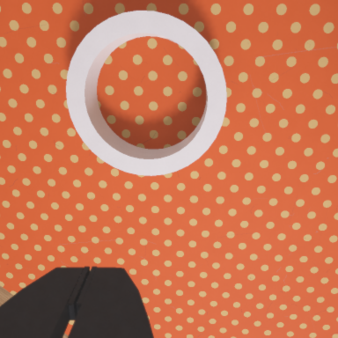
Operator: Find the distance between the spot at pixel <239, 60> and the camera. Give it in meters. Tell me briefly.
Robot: 0.195 metres or so.
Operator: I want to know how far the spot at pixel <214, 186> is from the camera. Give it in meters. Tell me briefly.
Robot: That's 0.226 metres.
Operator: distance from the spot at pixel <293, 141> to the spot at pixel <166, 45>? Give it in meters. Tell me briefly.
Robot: That's roughly 0.109 metres.
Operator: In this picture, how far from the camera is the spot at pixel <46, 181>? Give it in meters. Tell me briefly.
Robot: It's about 0.237 metres away.
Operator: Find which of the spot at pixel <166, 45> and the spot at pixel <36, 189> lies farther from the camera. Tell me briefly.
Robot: That's the spot at pixel <36, 189>.
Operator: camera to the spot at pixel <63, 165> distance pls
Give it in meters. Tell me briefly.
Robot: About 0.232 metres.
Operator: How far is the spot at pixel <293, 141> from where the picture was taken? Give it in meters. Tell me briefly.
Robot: Close to 0.209 metres.
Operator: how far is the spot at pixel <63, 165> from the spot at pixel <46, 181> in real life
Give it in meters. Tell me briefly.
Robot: Roughly 0.020 metres in a straight line.
